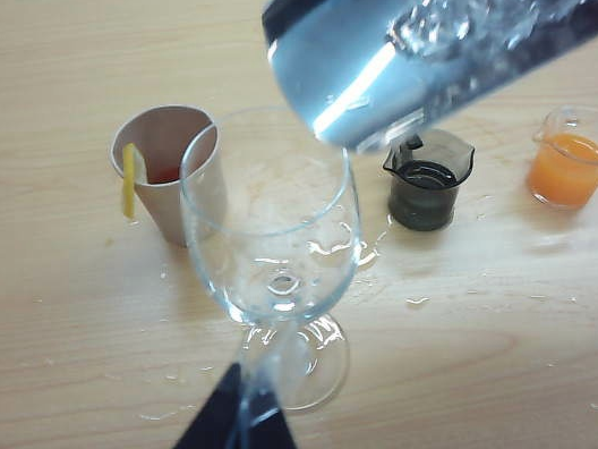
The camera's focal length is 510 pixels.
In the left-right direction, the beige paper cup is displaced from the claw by 93 millimetres left.
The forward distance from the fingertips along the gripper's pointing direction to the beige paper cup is 286 millimetres.
